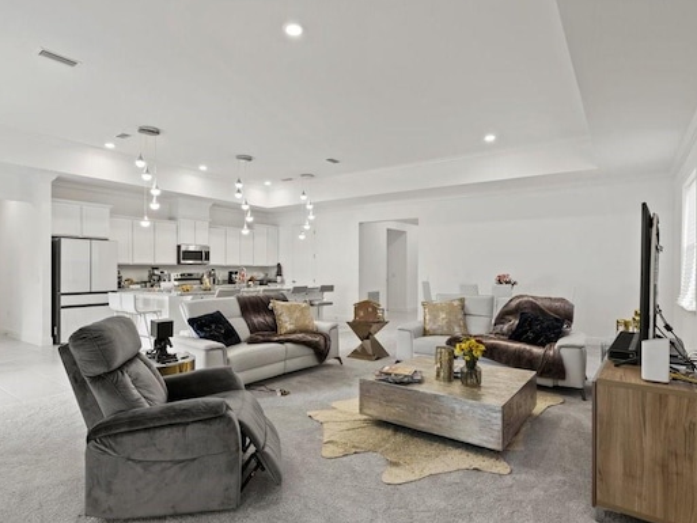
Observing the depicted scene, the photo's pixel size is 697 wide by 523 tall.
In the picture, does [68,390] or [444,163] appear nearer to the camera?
[68,390]

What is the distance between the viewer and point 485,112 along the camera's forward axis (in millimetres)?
4943

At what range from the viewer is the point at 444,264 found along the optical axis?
8.36 m

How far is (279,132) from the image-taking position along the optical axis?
5.59 m

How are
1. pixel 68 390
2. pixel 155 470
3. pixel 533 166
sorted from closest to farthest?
pixel 155 470 → pixel 68 390 → pixel 533 166

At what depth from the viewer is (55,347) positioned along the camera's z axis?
638 centimetres

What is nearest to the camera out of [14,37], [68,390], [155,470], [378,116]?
[155,470]

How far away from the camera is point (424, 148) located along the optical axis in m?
6.44

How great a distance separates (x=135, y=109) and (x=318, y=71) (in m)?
2.27

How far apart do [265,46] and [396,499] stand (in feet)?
10.8

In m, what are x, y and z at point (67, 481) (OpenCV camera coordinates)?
(-1.61, 1.26, 2.38)

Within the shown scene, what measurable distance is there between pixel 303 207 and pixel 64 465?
7.53 meters

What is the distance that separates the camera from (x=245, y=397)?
2.68 m

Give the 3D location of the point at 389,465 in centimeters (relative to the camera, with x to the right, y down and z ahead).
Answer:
(25, 125, 264)

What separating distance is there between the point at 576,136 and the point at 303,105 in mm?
3683

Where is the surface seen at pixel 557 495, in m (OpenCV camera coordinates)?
(1.12, 1.26, 2.33)

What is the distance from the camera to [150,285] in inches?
317

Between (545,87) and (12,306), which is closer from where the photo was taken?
(545,87)

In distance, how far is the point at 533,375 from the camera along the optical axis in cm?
352

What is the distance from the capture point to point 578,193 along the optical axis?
716 centimetres

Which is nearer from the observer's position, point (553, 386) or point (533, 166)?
point (553, 386)

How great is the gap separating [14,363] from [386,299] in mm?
7938

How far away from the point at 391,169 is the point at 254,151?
8.29 feet
